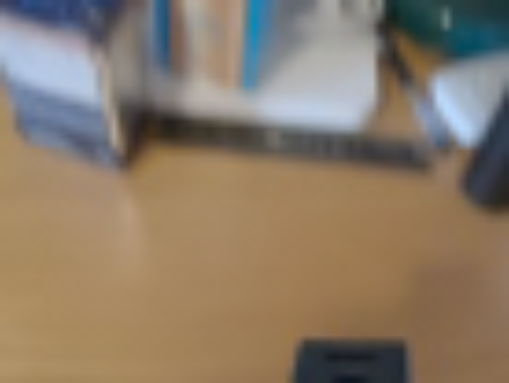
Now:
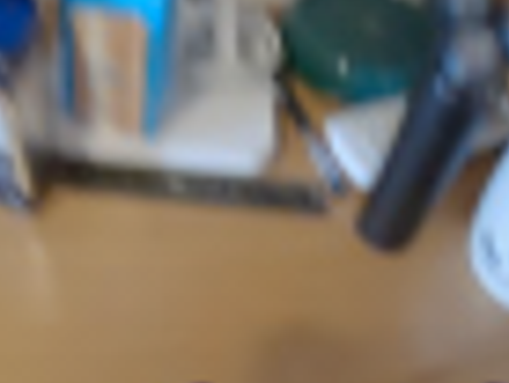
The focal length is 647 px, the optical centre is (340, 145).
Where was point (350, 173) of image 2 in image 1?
[454, 129]
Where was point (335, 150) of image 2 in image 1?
[439, 106]
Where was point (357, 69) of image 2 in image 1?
[461, 23]
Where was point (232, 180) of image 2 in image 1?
[334, 136]
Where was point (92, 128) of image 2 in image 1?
[189, 83]
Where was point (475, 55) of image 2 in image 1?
out of view
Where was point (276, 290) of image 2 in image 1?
[379, 251]
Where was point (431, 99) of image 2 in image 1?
out of view
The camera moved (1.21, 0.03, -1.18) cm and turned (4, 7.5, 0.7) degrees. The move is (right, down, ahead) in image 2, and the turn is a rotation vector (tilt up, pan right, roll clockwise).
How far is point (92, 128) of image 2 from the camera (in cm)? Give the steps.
Match in image 1: (189, 83)
Lens distortion: too large to triangulate
Depth ~ 34.6 cm
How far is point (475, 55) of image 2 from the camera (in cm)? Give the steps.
Match in image 1: out of view, so can't triangulate
Depth ~ 25.8 cm
